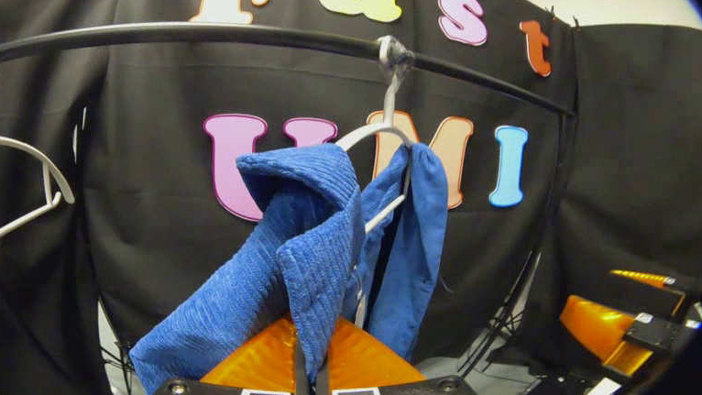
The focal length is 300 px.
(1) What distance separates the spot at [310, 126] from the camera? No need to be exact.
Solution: 0.63 m
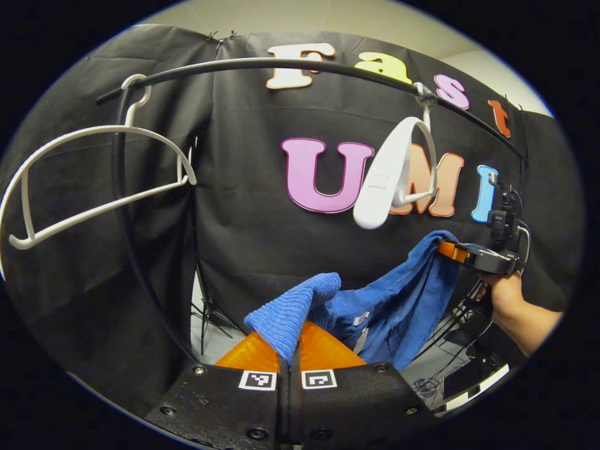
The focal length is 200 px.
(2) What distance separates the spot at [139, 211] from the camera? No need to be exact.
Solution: 0.39 m
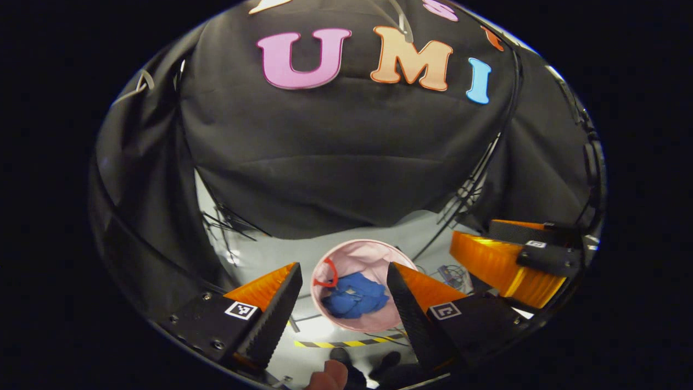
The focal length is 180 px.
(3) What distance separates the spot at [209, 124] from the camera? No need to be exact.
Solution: 0.42 m
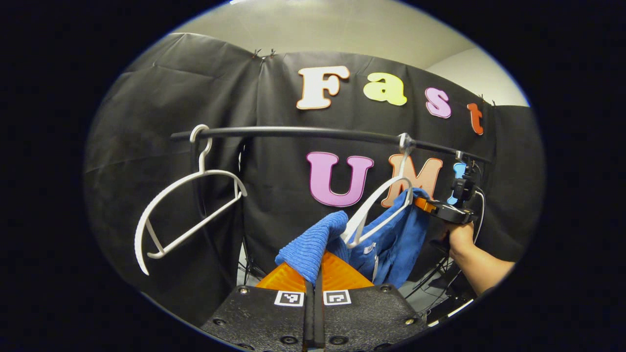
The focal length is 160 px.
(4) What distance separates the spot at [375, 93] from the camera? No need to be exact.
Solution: 0.62 m
